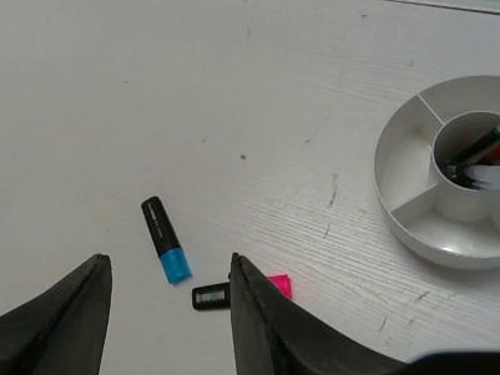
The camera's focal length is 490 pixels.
Horizontally speaking, is the blue-capped marker near (163,238) right of the tool tip? Answer yes or no. no
Is the fingertip distance to the blue cap near (175,265) shorter than 84 centimetres? Answer yes or no. yes
How far away along the pointing direction is the blue-capped marker near (163,238) from the gripper fingertips? Roughly is fine. Answer in a sentence. The approach-axis offset between the TCP and the blue-capped marker near (163,238) is 24 centimetres.
